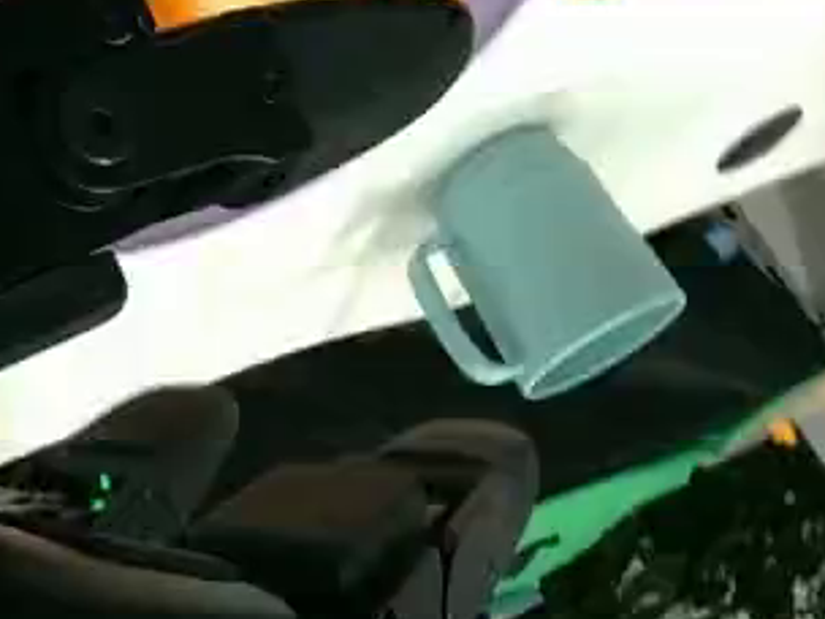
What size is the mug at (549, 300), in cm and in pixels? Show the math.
Physical size ≈ 10.9 cm
Endpoints: (451, 172), (603, 370)
Size in pixels = √((603 − 451)² + (370 − 172)²) = 250 px
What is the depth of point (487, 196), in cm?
44.0
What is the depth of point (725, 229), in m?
1.12
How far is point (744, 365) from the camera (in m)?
1.05
